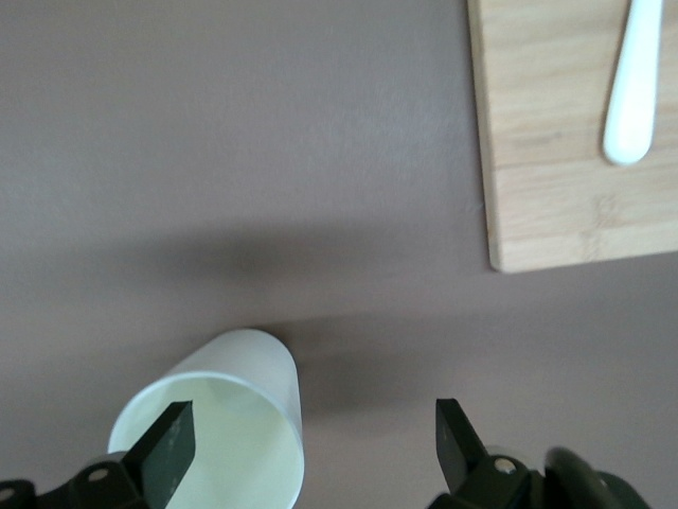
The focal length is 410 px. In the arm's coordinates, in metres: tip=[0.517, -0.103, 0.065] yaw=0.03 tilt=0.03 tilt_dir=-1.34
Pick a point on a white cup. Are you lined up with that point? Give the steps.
White cup: at (238, 381)
Going straight down, the gripper lands at: (320, 343)
Gap right in the picture ≈ -0.028 m
Gap up in the picture ≈ 0.015 m (measured in the arm's xy plane; from this camera angle, the point appears below the landing spot)
Picture right, in the arm's axes = (cos(yaw), sin(yaw)) = (cos(0.03), sin(0.03)) = (1.000, 0.030)
Picture up, in the arm's axes = (-sin(yaw), cos(yaw)) = (-0.030, 1.000)
Move = gap right * picture right + gap up * picture up = -0.028 * (1.000, 0.030) + 0.015 * (-0.030, 1.000) = (-0.028, 0.014) m
New position = tip + move = (0.517, -0.103) + (-0.028, 0.014) = (0.489, -0.089) m
Length of the move = sqrt((-0.028)^2 + 0.014^2) = 0.031 m
Lined up (within 0.02 m)? 0.031 >= 0.02, so no
